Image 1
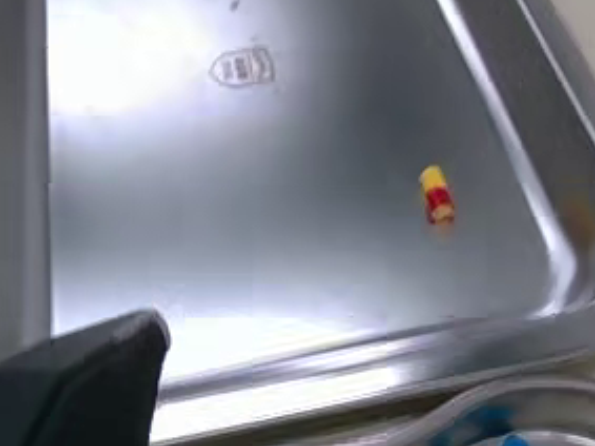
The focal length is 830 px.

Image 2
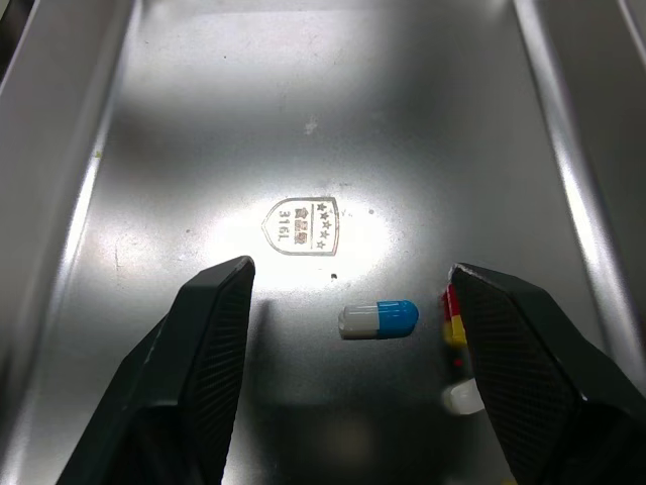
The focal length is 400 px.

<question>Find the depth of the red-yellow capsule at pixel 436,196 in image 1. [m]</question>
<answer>around 0.262 meters</answer>
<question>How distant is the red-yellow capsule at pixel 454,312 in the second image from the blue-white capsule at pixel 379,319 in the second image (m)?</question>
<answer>around 0.023 meters</answer>
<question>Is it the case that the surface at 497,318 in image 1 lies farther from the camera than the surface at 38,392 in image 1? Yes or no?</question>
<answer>yes</answer>
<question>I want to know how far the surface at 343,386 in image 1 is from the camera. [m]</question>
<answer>around 0.203 meters</answer>
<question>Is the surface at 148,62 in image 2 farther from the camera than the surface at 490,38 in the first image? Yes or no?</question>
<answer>no</answer>
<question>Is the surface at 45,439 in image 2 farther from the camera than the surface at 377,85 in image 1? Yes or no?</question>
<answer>no</answer>
